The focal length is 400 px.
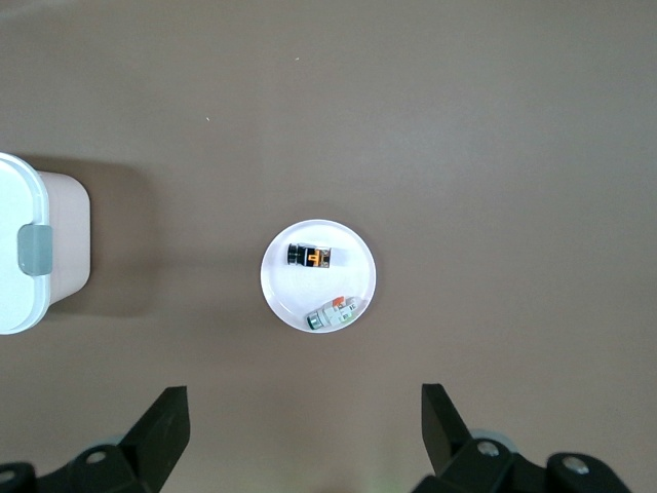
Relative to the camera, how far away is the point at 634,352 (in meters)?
0.651

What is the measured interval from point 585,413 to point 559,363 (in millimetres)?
102

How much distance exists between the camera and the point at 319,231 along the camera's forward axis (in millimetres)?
638

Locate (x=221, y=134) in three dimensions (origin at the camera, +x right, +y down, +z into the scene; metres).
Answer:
(-0.173, -0.181, 0.627)

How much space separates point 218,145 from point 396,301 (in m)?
0.382

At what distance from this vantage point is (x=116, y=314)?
2.207 ft

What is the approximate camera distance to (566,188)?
619mm

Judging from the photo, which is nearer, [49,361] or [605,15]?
[605,15]

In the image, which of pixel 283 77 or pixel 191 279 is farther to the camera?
pixel 191 279

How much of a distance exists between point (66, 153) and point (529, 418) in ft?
2.916

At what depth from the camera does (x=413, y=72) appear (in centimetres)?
60.4

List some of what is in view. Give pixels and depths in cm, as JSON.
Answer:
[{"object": "white box", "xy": [31, 247], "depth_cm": 49.8}, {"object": "orange switch", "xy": [310, 257], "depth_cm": 61.3}, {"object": "small pink plate", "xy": [355, 269], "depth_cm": 64.5}]

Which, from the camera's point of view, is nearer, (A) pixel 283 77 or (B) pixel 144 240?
(A) pixel 283 77

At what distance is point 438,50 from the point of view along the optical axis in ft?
1.965

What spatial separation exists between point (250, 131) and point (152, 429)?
1.849 ft

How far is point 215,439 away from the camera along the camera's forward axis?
0.697m

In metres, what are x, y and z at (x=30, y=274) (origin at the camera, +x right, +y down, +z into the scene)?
(-0.383, 0.034, 0.501)

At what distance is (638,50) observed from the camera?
58.9 centimetres
